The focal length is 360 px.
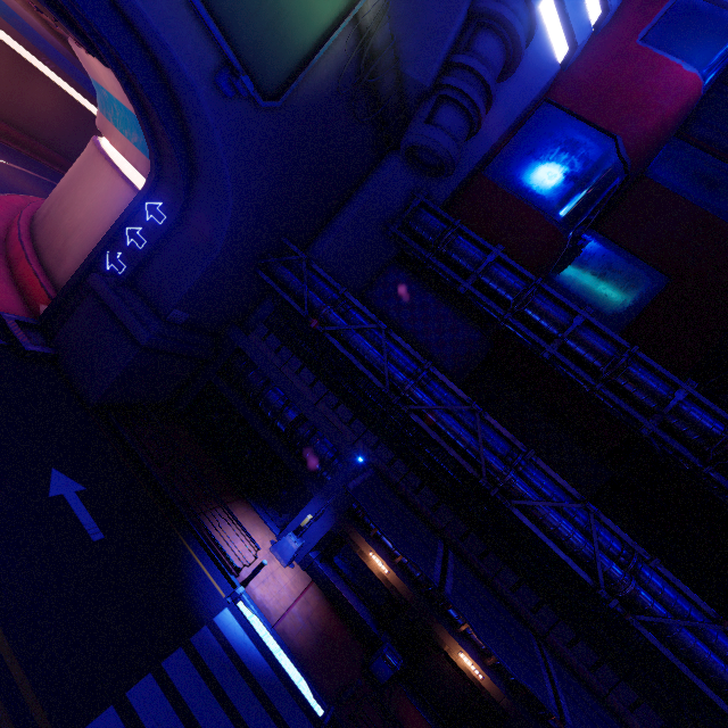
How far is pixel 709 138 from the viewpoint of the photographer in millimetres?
25406

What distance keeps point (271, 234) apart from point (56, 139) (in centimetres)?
4509

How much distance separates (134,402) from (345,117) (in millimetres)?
15654

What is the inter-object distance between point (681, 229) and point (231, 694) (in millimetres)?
34772

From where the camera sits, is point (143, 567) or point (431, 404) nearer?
point (143, 567)

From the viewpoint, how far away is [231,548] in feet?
45.3

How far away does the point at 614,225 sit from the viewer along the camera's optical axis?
85.3 feet

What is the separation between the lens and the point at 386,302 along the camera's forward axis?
20.5 m

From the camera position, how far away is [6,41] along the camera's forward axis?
3288cm

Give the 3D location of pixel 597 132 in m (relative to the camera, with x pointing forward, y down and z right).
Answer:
(19.78, -12.58, 12.70)

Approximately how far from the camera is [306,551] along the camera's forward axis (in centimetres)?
1634

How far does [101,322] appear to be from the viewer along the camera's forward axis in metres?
15.5

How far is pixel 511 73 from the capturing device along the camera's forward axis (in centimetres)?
1614

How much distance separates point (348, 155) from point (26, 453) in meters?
16.8

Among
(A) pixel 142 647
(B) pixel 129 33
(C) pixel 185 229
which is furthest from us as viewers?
(C) pixel 185 229

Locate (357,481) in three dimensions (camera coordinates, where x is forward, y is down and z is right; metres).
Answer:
(13.01, 4.21, -0.22)

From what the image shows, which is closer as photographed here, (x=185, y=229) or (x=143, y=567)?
(x=143, y=567)

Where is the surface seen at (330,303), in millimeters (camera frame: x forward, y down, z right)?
(17156, -2868, -1582)

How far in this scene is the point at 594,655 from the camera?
1338cm

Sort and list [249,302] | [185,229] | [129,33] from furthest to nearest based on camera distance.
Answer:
1. [249,302]
2. [185,229]
3. [129,33]

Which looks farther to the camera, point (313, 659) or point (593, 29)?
point (593, 29)

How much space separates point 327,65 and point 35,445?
1637 cm

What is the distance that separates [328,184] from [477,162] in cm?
896
